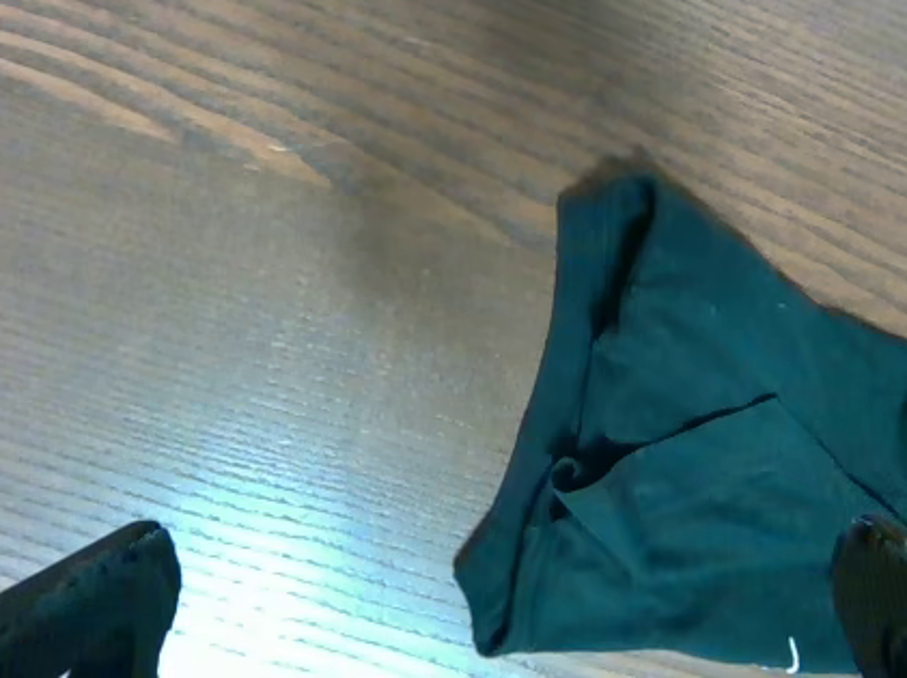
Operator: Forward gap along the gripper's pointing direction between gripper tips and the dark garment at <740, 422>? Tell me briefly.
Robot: Approximately 17.8 cm.
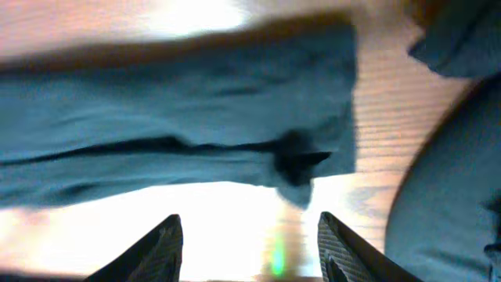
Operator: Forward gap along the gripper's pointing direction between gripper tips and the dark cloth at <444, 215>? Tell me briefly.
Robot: Approximately 8.1 cm.
